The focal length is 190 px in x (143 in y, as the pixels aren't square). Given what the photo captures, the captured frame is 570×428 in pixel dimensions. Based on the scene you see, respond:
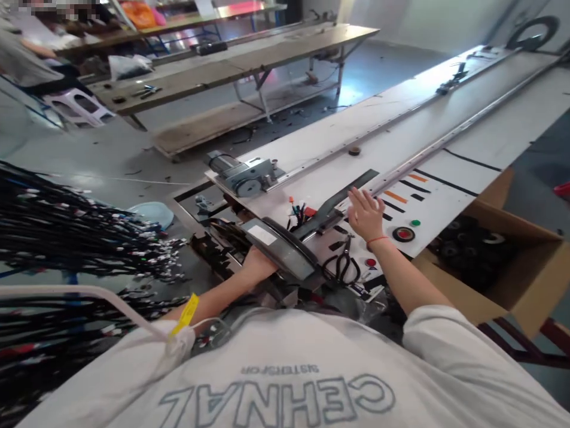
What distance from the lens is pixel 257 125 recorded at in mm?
2348

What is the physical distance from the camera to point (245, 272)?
0.421m

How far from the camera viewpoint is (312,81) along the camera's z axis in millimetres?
2308

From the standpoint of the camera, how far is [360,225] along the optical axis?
0.436 metres

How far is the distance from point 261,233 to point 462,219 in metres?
1.039

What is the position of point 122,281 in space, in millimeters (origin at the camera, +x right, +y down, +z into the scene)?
(-1213, 669, 1566)

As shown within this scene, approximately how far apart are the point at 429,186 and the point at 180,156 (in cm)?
273.0

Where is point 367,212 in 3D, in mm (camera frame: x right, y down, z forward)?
(199, -3, 433)

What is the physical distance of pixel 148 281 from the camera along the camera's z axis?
1564 millimetres

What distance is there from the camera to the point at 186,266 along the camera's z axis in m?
1.544

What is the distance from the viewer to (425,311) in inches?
11.36

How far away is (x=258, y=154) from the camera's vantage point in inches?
32.55

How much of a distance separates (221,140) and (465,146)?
2489mm

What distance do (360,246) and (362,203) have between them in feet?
0.653

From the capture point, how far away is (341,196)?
0.453 m

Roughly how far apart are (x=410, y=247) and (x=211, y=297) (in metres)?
0.525

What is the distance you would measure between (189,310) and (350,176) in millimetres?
698

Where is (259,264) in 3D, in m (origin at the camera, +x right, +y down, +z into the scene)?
(-0.056, 0.154, 0.449)
